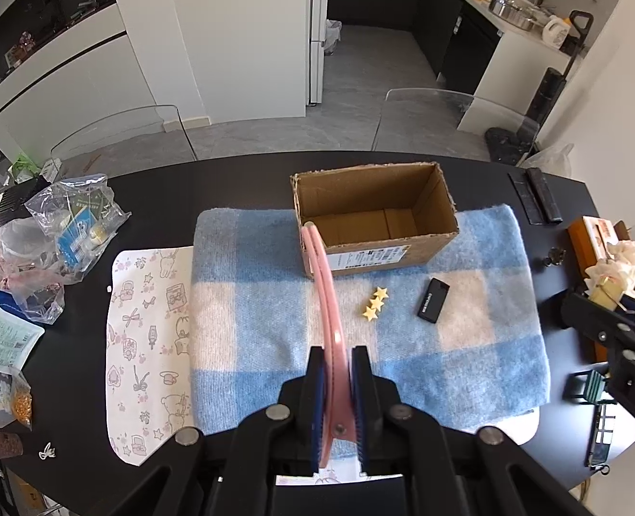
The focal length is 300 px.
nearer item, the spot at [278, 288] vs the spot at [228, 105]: the spot at [278, 288]
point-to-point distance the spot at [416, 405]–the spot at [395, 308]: 5.9 in
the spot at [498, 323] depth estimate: 16.3 in
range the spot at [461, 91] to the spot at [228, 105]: 56.9 in
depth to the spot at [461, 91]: 59.8 in
